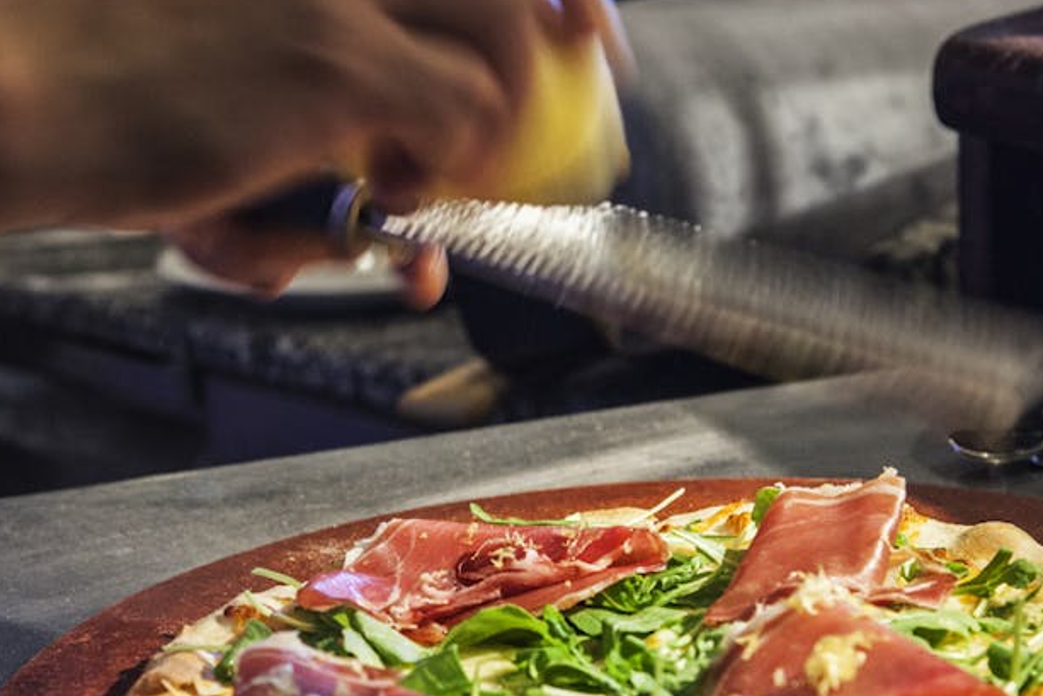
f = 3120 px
(1) How far off is the prosciutto slice @ column 480, row 569 from the metal grater @ column 737, row 300 in centimetres? A rough figure will do.
Solution: about 11 cm
